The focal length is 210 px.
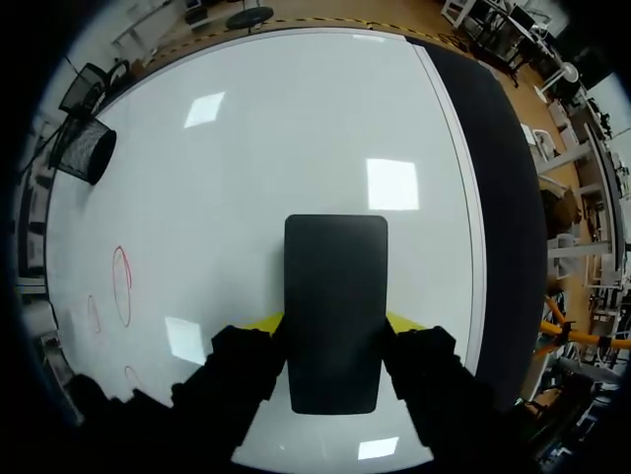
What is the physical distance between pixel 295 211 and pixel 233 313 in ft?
0.28

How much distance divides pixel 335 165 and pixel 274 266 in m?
0.08

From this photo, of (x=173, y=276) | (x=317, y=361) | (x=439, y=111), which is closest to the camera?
(x=317, y=361)

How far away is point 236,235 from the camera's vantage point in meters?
0.13

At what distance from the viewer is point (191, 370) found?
4.78 inches

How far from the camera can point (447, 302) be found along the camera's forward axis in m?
0.14

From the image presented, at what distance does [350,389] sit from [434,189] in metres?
0.15

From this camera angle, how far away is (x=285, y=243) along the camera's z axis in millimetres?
92

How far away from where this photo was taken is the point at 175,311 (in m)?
0.13

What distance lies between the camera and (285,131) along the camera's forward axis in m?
0.14

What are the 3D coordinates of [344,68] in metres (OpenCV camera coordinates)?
(0.014, -0.163, 0.152)

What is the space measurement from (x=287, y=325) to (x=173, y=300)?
114 millimetres

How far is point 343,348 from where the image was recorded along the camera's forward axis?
3.49 inches

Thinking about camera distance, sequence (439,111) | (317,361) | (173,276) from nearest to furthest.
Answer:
(317,361)
(173,276)
(439,111)

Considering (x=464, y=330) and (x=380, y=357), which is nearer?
(x=380, y=357)

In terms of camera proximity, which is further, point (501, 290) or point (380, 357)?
point (501, 290)

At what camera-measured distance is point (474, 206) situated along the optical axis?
14.4 cm

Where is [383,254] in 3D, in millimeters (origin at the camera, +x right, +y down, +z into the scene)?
(24, 8, 93)

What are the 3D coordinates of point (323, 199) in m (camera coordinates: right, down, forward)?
(-0.004, -0.025, 0.139)

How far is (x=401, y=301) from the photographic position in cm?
13.5

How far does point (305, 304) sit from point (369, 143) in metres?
0.12

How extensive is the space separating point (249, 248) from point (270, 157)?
6.7 cm

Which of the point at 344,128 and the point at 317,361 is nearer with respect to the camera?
the point at 317,361
